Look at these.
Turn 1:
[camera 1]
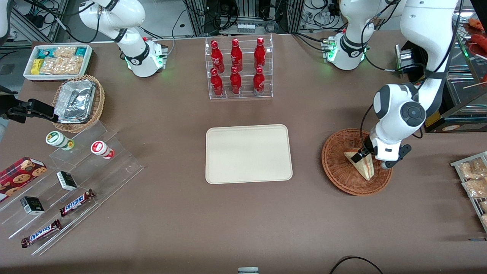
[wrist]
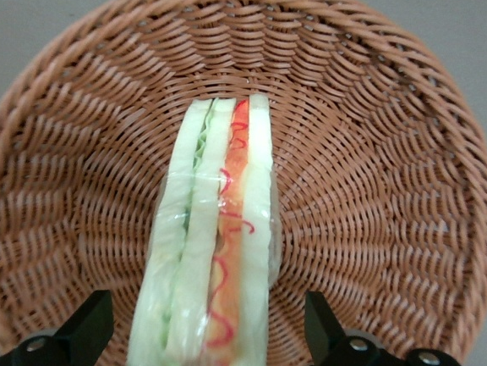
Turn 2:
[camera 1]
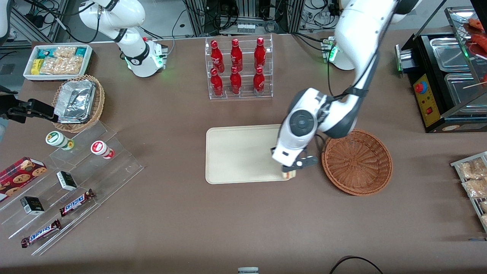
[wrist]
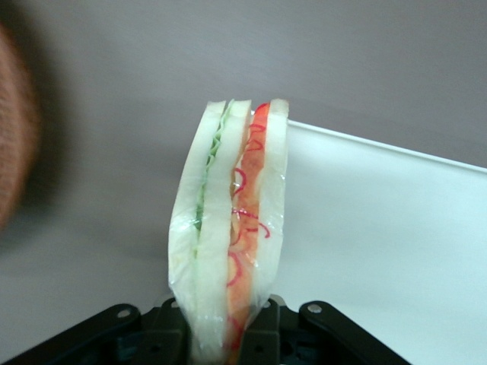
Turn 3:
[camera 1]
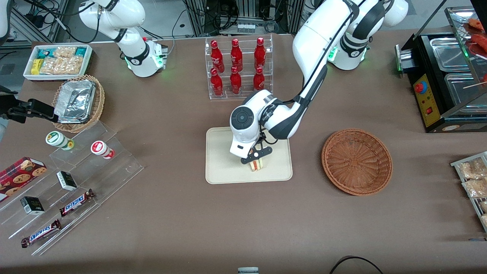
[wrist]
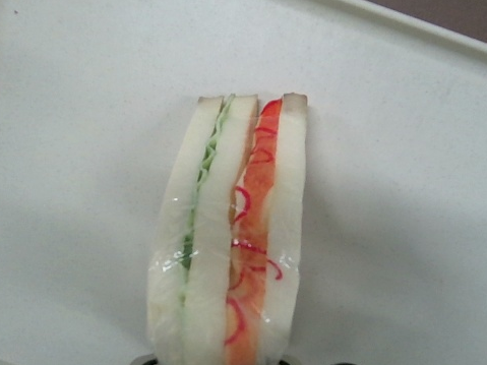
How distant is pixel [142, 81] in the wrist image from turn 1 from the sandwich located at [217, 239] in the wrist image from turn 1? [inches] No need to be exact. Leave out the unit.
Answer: 5
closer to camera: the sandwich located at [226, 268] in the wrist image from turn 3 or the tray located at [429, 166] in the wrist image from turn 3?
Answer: sandwich
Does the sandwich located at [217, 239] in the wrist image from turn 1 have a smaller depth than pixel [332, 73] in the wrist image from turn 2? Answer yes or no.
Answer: Yes
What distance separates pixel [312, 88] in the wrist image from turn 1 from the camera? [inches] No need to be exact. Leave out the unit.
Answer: 8
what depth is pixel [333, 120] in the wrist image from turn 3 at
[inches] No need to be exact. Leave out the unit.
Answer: 7
